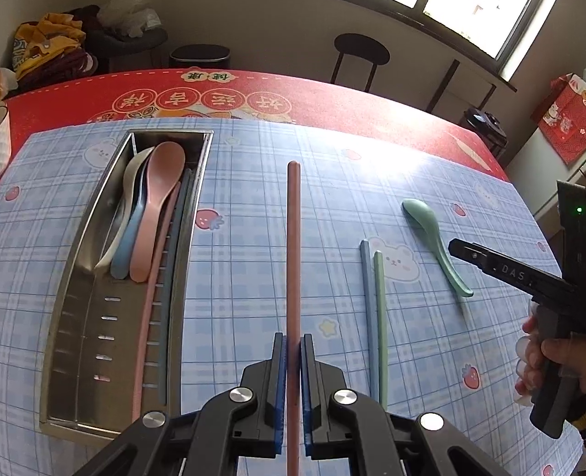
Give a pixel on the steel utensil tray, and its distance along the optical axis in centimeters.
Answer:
(78, 344), 15.4 centimeters

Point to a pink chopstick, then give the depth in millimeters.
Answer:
[293,257], 128 millimeters

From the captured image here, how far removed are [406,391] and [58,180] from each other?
42.0cm

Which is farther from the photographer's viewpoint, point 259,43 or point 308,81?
point 259,43

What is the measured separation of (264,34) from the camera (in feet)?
3.104

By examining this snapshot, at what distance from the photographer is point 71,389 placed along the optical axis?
130 mm

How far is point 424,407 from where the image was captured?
0.191m

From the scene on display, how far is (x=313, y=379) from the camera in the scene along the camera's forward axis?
8.2cm

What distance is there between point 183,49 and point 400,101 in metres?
1.070

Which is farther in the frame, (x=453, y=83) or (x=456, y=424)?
(x=453, y=83)

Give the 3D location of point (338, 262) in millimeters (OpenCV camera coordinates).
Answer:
(42, 23, 259)

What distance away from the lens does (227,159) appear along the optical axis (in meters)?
0.310

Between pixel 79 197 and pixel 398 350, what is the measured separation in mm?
348

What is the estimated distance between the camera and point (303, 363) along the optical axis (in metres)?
0.094

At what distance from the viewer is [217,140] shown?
32.7cm

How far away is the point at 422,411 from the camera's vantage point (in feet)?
0.619

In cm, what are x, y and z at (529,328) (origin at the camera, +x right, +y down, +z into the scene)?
(22.8, 7.8, 18.9)

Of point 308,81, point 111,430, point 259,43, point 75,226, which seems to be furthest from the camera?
point 259,43

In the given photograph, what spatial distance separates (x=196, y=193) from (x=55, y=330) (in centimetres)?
14.8
